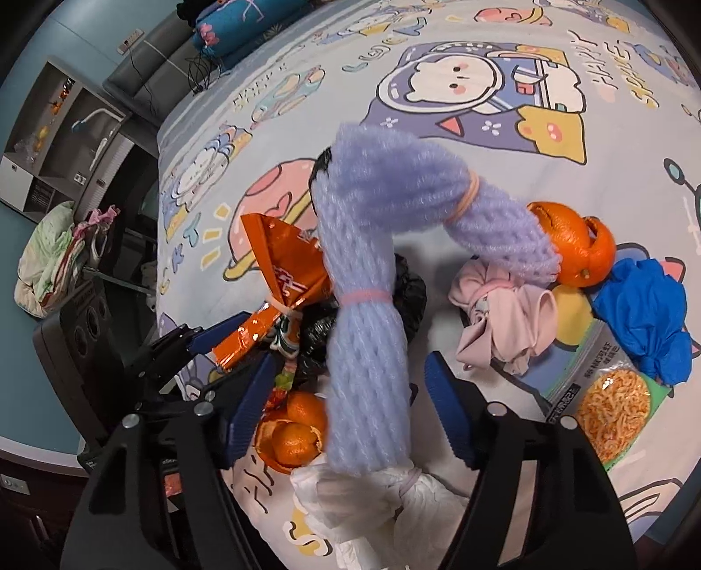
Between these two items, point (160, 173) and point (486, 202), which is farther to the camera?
point (160, 173)

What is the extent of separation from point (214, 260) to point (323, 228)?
23.4 centimetres

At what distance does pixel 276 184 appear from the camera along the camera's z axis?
0.303 meters

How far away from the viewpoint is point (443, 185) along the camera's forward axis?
94 mm

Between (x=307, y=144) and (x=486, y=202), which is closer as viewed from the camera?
(x=486, y=202)

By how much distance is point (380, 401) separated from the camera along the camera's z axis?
0.096 meters

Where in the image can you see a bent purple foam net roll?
(368,373)

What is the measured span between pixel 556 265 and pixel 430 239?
0.097 meters

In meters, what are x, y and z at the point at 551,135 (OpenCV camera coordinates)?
(0.180, -0.133, 0.161)

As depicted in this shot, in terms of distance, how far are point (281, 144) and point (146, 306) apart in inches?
57.40

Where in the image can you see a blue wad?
(644, 316)

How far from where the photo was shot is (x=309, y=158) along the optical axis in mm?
294

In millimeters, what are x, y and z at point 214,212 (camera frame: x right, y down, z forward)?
(-202, -107, 353)

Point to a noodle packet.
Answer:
(614,394)

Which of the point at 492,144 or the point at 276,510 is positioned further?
the point at 492,144

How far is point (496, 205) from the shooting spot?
9.9cm

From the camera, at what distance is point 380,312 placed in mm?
114

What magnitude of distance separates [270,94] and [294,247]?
50.1 cm

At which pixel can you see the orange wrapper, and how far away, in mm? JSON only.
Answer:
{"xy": [285, 272], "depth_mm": 155}

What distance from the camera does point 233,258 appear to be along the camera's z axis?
0.947 ft

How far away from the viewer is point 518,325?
0.355 feet
